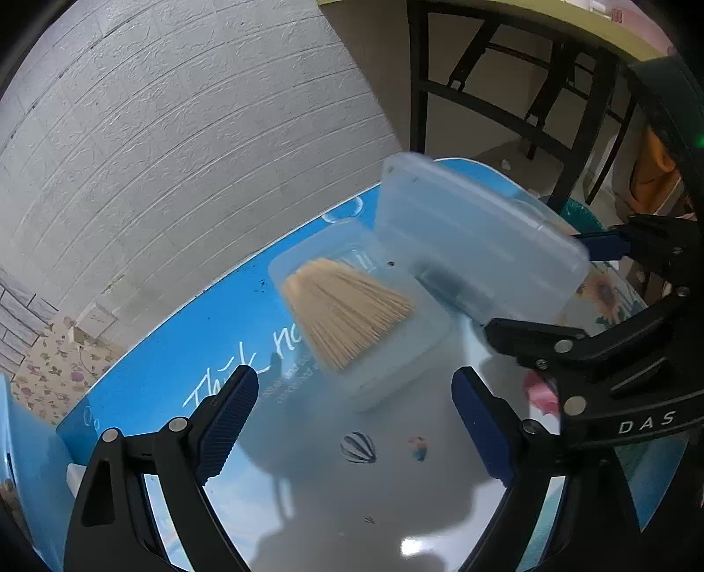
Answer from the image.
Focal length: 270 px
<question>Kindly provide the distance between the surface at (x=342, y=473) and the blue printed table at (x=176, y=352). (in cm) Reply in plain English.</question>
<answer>About 14.0 cm, straight-line.</answer>
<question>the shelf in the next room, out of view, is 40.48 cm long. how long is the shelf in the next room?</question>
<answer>40.48 cm</answer>
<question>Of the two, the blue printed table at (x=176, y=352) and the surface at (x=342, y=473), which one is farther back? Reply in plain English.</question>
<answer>The blue printed table at (x=176, y=352) is the more distant one.</answer>
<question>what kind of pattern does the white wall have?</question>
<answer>a raised brick pattern</answer>
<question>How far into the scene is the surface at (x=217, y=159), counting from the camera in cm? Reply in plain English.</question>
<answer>The surface at (x=217, y=159) sits about 45.7 cm away.</answer>
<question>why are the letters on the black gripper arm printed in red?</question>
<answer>they're not red, they're white</answer>
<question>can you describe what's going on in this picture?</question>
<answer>a black gripper is reaching over a blue and white printed surface with an open see-through plastic box on it. the box holds a bundle of thin tan sticks, and its lid is tipped up. behind it there's a white wall and some dark furniture legs.</answer>
